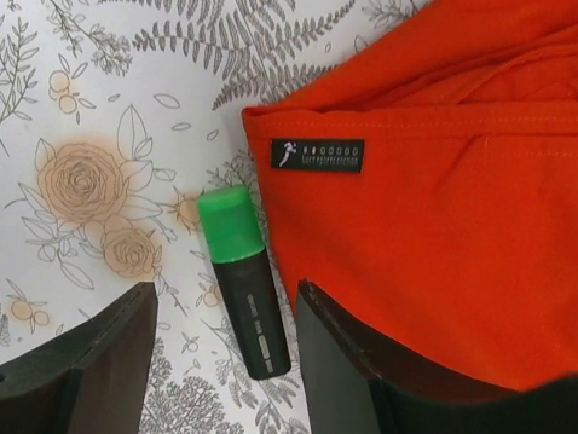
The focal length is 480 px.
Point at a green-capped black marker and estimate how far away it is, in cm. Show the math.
Location: (226, 212)
Edge pixels: (221, 290), (271, 276)
Apparent span = sqrt((271 - 221)^2 + (290 - 276)^2) = 52 px
Physical span ≈ 2.6 cm
Distance = focal length * physical span / apparent span = 480 * 2.6 / 52 = 24.0 cm
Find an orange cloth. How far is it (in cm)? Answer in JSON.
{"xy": [468, 242], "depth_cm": 20.5}
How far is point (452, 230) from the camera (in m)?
0.204
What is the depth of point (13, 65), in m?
0.213
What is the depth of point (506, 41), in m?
0.201
